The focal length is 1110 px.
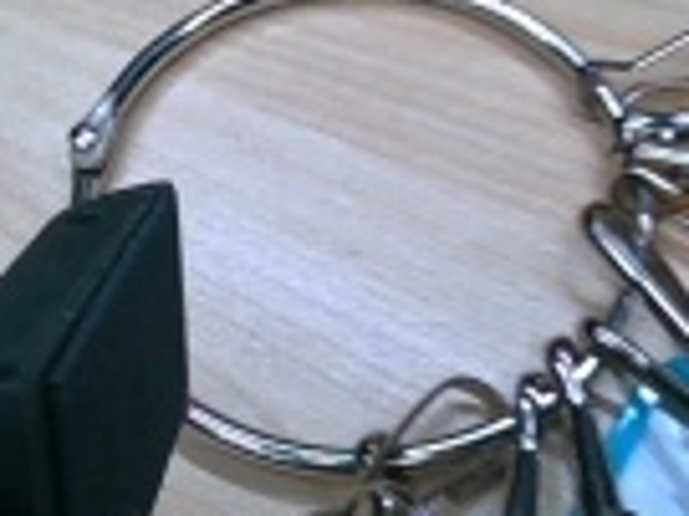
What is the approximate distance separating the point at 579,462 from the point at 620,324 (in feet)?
0.067

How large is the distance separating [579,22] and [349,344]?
7.3 cm

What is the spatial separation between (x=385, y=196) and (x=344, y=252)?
0.012 meters

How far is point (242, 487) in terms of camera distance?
144mm

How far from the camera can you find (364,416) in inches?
5.84

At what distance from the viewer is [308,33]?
18.4 centimetres

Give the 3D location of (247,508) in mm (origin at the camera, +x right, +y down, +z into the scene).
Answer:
(-12, 31, 142)

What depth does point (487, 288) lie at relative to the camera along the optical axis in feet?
0.520

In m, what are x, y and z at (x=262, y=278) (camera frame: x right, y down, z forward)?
(-0.011, 0.003, 0.159)

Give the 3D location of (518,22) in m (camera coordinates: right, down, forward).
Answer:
(0.029, -0.039, 0.181)

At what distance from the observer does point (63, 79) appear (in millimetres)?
178

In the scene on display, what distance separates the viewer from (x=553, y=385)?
0.143 m

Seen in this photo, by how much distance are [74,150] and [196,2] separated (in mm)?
37

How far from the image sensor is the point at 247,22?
185 mm

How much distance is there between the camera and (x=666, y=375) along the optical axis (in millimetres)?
144

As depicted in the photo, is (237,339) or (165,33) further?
(165,33)

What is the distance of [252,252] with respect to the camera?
16.1cm

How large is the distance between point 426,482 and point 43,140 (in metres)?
0.079

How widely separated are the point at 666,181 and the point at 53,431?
0.113 m
